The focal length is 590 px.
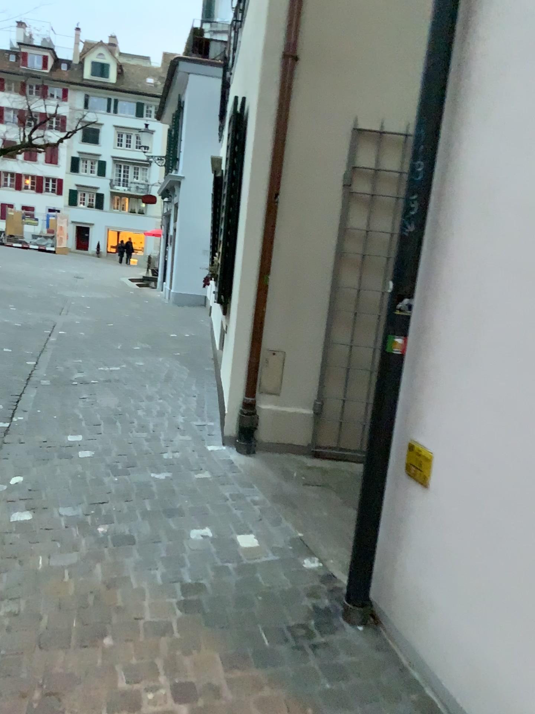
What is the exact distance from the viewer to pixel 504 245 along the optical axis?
5.41 ft

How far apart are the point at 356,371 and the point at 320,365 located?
9.7 inches

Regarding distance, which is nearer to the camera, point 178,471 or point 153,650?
point 153,650

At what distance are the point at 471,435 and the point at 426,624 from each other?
66 cm

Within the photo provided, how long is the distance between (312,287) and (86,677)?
8.63ft

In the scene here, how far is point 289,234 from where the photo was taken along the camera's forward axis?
379 cm

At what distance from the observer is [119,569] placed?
2373 millimetres

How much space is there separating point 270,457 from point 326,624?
5.87 feet

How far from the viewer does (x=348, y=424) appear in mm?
3982

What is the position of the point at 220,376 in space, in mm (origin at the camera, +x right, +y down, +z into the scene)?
(-318, 188, 4051)

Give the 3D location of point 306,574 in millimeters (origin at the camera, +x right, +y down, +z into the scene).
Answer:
(167, 941, 2465)

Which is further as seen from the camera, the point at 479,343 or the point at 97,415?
the point at 97,415

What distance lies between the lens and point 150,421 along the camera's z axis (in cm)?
431

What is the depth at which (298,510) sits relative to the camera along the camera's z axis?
3113 mm

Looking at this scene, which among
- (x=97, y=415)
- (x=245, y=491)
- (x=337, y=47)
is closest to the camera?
(x=245, y=491)

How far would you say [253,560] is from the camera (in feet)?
8.32

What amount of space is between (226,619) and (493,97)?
6.33 ft

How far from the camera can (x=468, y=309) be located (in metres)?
1.80

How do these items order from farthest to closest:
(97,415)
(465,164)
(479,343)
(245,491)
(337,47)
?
(97,415) → (337,47) → (245,491) → (465,164) → (479,343)

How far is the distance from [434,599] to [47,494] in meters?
2.02

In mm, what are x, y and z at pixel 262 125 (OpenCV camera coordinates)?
(-28, -1364, 3602)

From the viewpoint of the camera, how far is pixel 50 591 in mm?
2184

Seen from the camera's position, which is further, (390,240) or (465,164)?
(390,240)
